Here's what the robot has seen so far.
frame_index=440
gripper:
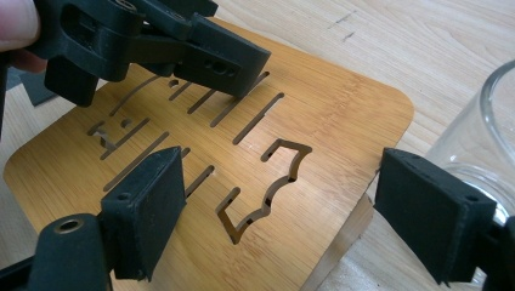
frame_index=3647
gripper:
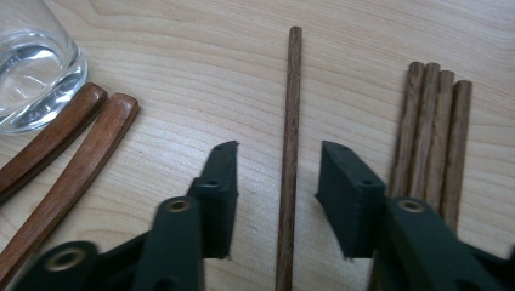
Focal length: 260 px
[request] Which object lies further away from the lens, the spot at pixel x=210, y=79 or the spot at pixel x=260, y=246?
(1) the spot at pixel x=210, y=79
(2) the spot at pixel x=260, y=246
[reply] 1
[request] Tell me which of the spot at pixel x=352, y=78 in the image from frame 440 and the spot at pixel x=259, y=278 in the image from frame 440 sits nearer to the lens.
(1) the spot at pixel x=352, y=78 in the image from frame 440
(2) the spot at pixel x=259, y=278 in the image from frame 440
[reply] 2
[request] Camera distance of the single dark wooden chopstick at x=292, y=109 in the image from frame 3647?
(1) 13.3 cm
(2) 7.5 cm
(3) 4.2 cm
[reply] 1
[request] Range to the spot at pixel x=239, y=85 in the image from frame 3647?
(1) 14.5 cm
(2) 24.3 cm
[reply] 1
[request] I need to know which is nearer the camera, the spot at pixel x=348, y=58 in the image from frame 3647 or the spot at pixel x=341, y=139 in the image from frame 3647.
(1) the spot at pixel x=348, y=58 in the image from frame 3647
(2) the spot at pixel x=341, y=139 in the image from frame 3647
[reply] 2
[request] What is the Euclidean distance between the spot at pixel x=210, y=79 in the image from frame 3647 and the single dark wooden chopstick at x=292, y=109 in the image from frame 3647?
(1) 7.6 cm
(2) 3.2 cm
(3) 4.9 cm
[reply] 3
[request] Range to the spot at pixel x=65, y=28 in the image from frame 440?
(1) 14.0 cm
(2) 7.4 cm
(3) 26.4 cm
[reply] 2
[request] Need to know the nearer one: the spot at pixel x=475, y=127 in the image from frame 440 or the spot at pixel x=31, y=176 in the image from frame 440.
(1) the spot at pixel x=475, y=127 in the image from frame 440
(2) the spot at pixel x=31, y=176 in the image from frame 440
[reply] 1
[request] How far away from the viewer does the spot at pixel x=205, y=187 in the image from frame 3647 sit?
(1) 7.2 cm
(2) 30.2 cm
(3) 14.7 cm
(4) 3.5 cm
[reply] 1
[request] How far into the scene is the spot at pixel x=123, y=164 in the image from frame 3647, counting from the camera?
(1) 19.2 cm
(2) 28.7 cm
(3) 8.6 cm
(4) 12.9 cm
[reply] 4
